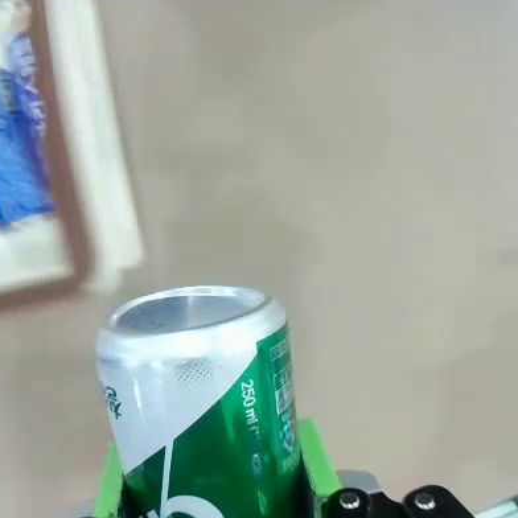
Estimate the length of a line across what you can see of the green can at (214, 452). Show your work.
Real span ≈ 4.5 cm
Opposite edges: (122, 462), (298, 444)
Span in pixels = sqrt((298 - 122)^2 + (462 - 444)^2) = 177 px
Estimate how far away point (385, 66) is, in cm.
37.7
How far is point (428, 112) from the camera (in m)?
0.385
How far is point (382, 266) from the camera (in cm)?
41.4
